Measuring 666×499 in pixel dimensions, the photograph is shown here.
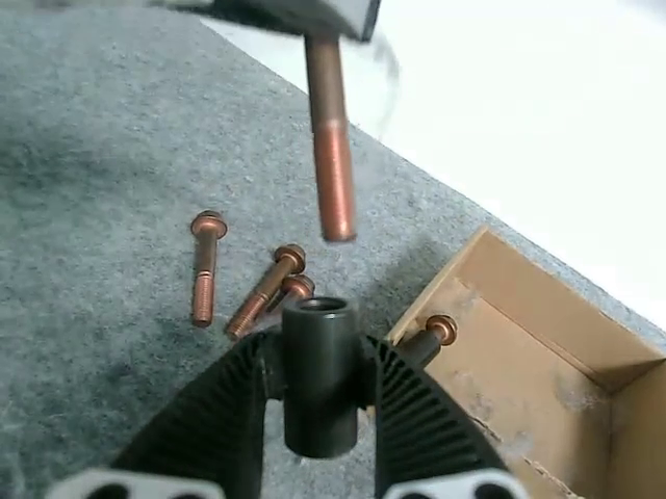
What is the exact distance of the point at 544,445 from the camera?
0.923 ft

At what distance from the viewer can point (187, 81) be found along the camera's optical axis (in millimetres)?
434

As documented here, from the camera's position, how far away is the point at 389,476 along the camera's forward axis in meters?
0.080

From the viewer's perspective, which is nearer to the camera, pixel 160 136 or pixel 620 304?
pixel 160 136

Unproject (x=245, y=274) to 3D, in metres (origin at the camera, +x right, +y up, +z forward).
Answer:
(-0.060, -0.015, 0.277)

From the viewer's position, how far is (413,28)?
44.7 cm

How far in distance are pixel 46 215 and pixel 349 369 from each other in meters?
0.209

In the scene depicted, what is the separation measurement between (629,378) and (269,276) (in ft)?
0.874

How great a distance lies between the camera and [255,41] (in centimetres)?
52.9

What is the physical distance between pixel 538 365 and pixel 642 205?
207 millimetres

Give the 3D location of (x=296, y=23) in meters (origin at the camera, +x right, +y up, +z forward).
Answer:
(-0.013, 0.059, 0.122)

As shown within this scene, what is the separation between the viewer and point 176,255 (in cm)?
26.4

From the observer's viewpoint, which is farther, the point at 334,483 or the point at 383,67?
the point at 383,67

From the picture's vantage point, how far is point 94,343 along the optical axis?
0.208m

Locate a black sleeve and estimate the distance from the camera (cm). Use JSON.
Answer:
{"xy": [317, 374], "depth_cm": 11.1}

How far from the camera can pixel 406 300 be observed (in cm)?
32.8

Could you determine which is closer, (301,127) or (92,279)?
(92,279)

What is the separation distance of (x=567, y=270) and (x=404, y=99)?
241 mm
